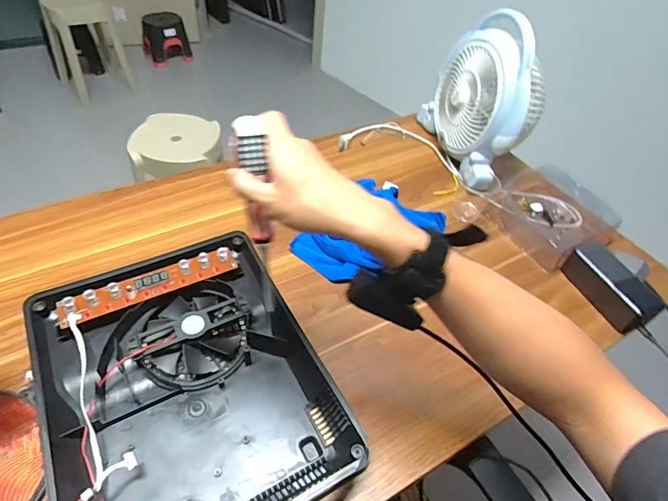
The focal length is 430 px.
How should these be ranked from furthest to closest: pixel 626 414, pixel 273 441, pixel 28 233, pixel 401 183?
pixel 401 183 → pixel 28 233 → pixel 273 441 → pixel 626 414

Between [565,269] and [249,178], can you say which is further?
[565,269]

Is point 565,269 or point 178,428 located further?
point 565,269

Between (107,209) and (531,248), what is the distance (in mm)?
691

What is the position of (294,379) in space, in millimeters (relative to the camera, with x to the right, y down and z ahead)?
(-46, 150, 497)

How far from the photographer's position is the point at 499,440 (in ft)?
1.849

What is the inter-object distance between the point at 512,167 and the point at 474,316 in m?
0.658

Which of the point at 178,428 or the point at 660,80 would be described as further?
the point at 660,80

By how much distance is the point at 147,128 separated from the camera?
129.6 cm

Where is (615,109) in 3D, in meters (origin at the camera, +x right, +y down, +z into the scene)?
(0.442, -0.221, 0.674)

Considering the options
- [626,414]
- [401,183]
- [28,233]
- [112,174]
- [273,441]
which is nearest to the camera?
[626,414]

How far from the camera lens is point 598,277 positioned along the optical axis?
62.5cm

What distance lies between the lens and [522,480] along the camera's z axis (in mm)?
551

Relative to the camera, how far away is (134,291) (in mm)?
514

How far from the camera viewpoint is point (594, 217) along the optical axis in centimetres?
75.4

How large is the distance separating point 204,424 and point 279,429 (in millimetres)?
80

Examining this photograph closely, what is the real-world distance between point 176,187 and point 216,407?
1.335 ft

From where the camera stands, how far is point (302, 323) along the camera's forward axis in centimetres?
56.5

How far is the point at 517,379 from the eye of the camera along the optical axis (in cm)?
35.2

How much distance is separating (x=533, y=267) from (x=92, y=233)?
2.275 feet

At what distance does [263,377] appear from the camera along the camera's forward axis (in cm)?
49.8

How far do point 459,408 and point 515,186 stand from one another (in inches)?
22.97

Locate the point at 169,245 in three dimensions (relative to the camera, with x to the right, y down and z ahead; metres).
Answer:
(-0.239, -0.007, 0.616)
